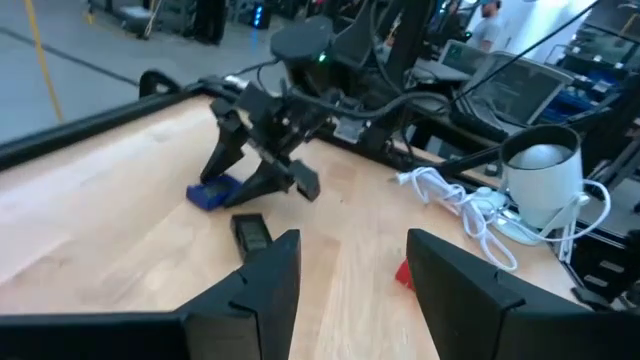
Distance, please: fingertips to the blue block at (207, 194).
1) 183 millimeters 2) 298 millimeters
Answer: 2
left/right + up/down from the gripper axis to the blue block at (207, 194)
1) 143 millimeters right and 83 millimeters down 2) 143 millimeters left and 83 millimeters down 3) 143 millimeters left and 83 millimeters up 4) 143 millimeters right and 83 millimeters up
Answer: 2
